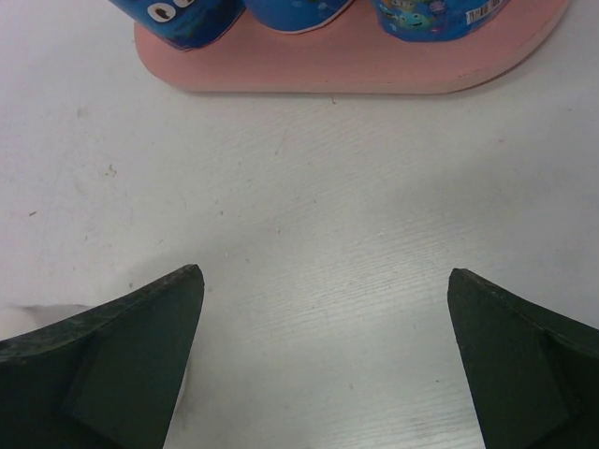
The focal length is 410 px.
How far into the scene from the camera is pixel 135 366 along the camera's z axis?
0.331 feet

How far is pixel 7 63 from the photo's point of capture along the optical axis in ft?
1.887

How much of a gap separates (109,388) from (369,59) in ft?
0.912

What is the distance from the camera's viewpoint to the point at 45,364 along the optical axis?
0.230 feet

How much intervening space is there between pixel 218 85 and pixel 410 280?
239mm

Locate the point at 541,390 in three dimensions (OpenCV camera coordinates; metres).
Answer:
(0.050, 0.035, 0.080)

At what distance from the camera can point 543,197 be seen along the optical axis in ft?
0.831

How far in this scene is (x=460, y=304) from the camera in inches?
5.12

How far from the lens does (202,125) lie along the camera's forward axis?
0.397 meters

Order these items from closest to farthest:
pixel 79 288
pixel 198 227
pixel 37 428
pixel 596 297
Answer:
pixel 37 428
pixel 596 297
pixel 198 227
pixel 79 288

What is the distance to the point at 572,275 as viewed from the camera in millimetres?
239

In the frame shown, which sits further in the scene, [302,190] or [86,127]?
[86,127]

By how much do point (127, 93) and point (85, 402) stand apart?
0.438 m

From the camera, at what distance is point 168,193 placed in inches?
15.81

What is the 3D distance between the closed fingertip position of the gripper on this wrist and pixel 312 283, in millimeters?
170

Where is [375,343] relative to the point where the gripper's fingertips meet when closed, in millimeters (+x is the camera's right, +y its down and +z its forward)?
(46, 67, 138)

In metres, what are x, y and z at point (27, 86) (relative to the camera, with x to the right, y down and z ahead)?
(-0.346, -0.177, 0.543)

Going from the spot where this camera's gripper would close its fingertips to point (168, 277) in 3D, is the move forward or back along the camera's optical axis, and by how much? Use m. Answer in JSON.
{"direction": "back", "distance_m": 0.019}

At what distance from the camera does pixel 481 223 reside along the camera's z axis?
26.8 centimetres

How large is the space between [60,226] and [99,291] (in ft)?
0.330

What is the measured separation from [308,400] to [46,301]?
0.318m

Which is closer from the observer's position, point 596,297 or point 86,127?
point 596,297

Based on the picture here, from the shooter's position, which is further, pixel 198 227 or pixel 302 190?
pixel 198 227

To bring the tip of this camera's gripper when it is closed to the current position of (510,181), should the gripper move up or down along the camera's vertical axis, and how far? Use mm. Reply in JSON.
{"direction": "up", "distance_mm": 47}

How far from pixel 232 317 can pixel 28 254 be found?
0.943 feet

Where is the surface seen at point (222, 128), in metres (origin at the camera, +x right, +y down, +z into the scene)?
(-0.071, -0.090, 0.386)

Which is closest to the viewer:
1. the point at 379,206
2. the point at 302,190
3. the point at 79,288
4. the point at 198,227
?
the point at 379,206
